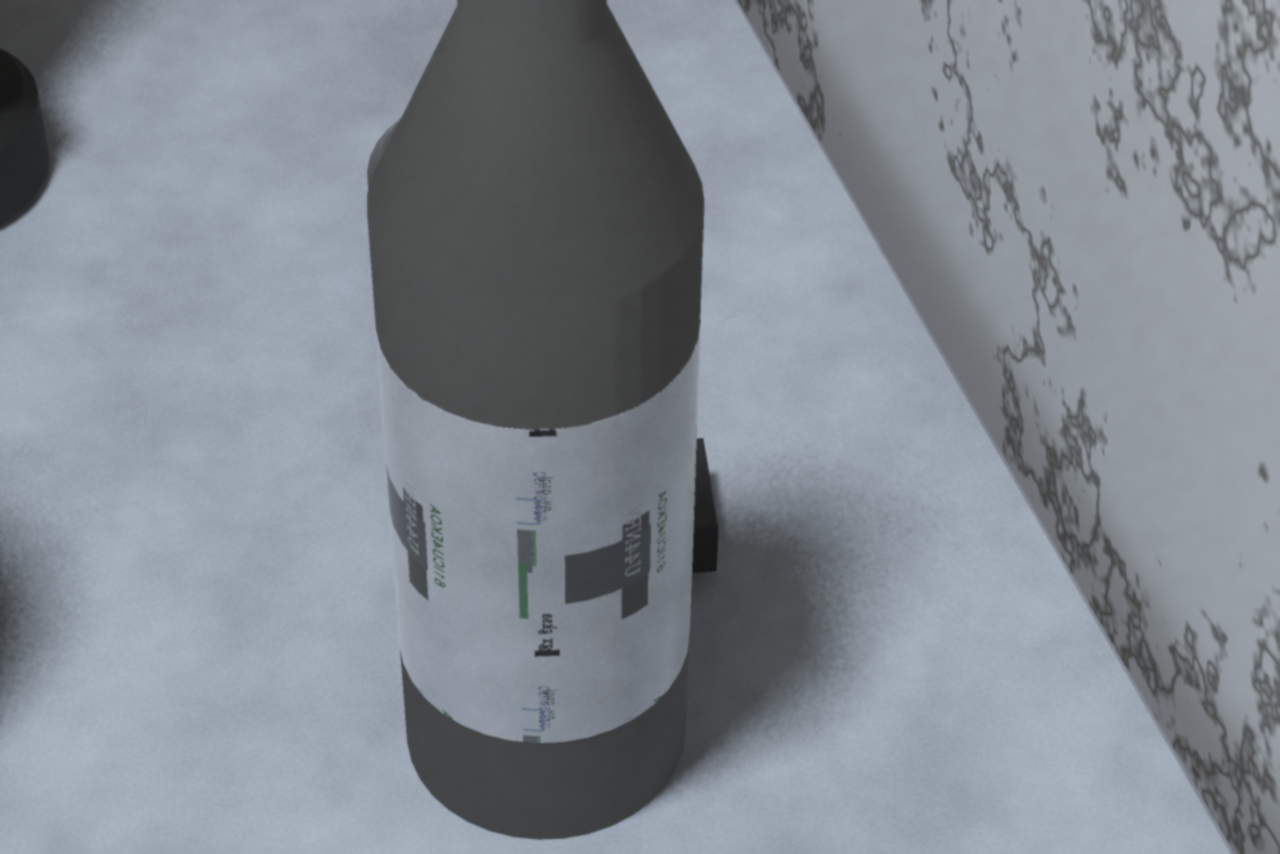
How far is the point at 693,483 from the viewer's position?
67.0 cm

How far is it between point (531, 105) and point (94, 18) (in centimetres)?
44.7

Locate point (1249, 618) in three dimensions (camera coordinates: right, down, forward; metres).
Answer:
(0.160, 0.050, 0.716)

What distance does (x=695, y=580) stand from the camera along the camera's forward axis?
784 mm

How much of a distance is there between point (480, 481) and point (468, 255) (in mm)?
64

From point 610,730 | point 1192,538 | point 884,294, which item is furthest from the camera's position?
point 884,294

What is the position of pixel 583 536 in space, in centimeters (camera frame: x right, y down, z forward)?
(-1.3, 2.6, 63.9)

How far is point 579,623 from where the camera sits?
660 mm

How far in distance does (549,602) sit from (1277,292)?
0.192m

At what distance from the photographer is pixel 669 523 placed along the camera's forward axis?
25.88 inches

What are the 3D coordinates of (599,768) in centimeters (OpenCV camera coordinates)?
(-1.0, 8.8, 70.1)

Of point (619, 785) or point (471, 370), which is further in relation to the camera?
point (619, 785)

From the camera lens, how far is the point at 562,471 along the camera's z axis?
2.041 ft

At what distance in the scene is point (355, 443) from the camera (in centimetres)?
82.2

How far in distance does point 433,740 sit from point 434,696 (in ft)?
0.063

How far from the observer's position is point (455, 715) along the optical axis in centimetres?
69.2

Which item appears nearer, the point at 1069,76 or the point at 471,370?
the point at 471,370

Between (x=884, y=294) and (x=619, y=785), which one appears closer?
(x=619, y=785)

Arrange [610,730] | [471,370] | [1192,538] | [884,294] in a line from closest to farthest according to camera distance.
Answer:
[471,370]
[610,730]
[1192,538]
[884,294]

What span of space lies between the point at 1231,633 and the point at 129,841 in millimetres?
297

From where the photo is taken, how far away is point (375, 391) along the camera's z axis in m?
0.839

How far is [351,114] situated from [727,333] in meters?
0.168

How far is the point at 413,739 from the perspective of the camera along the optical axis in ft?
2.374
